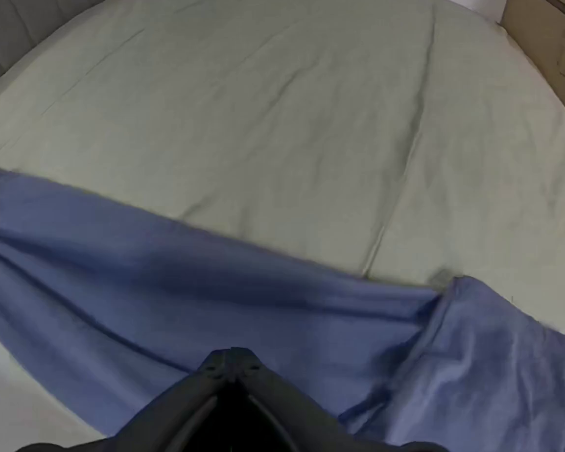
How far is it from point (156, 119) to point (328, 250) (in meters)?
0.22

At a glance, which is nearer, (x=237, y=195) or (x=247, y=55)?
(x=237, y=195)

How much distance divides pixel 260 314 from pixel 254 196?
0.287 ft

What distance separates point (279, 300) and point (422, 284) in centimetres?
10.0

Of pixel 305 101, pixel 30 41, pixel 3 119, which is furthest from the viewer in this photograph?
pixel 30 41

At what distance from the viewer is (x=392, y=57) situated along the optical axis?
33.0 cm

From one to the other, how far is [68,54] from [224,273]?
0.61 m

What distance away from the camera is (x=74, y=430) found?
11.8 centimetres

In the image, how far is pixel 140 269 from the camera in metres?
0.18

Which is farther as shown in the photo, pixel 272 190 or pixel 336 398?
pixel 272 190

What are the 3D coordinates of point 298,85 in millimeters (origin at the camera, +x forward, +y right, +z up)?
(281, 22, 152)

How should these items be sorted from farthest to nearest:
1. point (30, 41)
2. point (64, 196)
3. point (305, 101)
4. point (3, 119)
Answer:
point (30, 41)
point (3, 119)
point (305, 101)
point (64, 196)

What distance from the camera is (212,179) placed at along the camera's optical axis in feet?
0.71

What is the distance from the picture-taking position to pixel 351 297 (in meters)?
0.17

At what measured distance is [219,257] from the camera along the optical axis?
0.18 m

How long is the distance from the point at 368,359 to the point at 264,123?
0.21m

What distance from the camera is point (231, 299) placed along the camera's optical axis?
0.17 metres

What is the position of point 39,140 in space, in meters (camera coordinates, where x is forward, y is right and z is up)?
(0.254, -0.309, 0.119)

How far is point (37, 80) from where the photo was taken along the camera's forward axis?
1.166ft

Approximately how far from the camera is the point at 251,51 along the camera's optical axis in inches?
12.72

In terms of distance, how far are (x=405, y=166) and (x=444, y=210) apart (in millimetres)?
51

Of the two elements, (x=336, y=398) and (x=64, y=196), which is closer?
(x=336, y=398)

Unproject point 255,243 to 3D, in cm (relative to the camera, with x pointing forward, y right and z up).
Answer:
(18.9, -1.8, -1.2)
